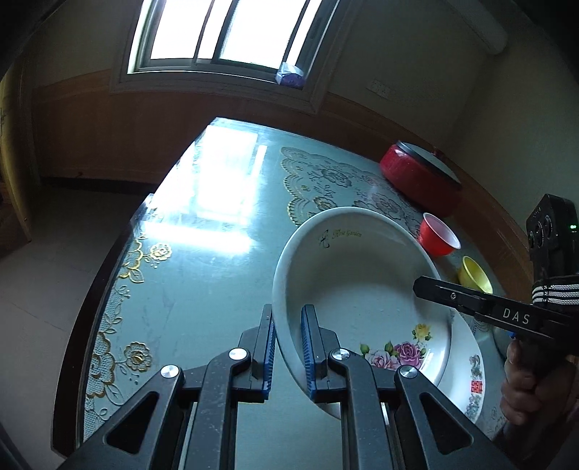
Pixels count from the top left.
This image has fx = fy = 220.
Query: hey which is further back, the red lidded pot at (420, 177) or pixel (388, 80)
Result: Pixel (388, 80)
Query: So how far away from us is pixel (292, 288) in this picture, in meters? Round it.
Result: 0.13 meters
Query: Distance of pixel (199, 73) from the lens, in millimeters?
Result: 921 millimeters
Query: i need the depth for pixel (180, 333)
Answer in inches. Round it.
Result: 7 inches
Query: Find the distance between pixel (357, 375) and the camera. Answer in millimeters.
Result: 64 millimeters
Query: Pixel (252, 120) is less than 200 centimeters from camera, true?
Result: Yes
